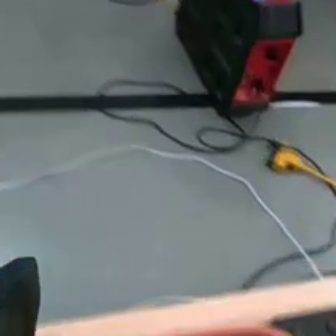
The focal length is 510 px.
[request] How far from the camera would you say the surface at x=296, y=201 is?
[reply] About 148 cm.
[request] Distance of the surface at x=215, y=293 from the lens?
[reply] About 123 cm.
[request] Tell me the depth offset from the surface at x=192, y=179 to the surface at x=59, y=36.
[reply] About 32 cm.
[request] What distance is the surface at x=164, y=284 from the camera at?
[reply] About 122 cm.
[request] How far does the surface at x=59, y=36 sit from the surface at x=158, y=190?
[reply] About 72 cm.
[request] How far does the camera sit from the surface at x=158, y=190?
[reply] About 141 cm.
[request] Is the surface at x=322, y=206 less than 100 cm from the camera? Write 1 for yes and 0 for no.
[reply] 0
